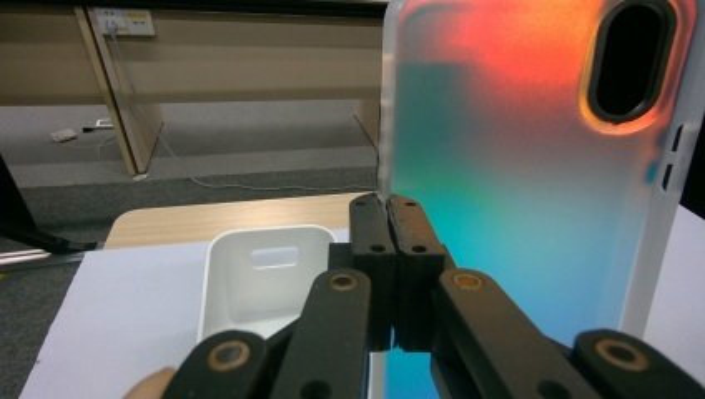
depth of the spot at pixel (308, 95)
Use feet. Format: JSON
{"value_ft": 5.6}

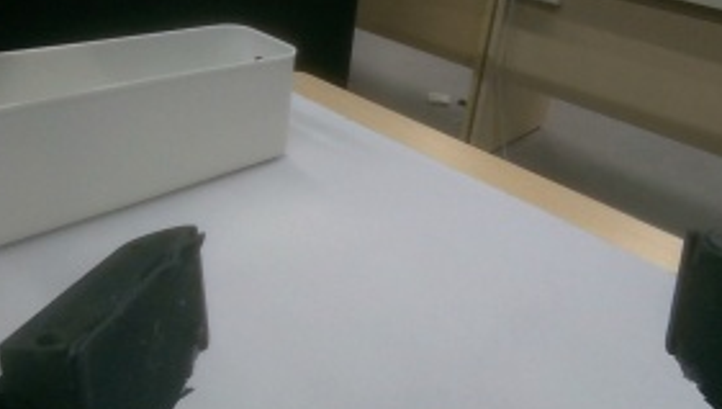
depth of the bin @ (73, 127)
Use feet. Format: JSON
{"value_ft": 1.2}

